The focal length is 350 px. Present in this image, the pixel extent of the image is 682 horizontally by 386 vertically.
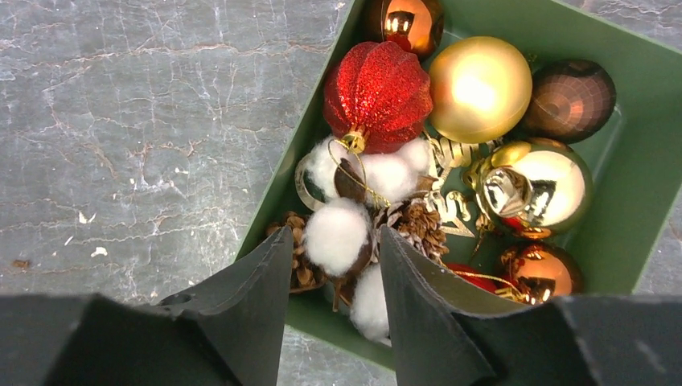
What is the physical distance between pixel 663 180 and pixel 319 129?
182 millimetres

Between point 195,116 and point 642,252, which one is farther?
point 195,116

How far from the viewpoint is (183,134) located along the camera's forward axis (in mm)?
229

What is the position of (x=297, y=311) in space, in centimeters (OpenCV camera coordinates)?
(-2.2, 6.1, 18.0)

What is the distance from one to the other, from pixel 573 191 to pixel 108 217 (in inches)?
10.97

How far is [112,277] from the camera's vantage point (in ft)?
0.76

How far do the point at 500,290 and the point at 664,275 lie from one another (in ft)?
0.43

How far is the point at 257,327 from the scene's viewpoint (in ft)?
0.27

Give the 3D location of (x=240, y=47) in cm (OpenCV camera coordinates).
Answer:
(-6.5, -9.7, 22.7)

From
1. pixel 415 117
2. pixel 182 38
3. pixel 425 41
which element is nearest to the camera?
pixel 415 117

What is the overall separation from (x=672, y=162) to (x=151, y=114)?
300 mm

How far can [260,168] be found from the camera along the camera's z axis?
0.23 m

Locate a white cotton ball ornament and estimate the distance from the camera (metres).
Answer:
(334, 235), 0.160 metres

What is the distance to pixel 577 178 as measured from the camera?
174 millimetres

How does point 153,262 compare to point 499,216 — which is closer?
point 499,216

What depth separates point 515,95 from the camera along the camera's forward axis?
0.580ft

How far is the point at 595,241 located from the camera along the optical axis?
19.8 centimetres

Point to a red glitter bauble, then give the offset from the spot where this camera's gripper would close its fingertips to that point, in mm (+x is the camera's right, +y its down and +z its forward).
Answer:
[376,84], offset (18, -67, 7)

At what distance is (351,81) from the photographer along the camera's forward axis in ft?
0.52
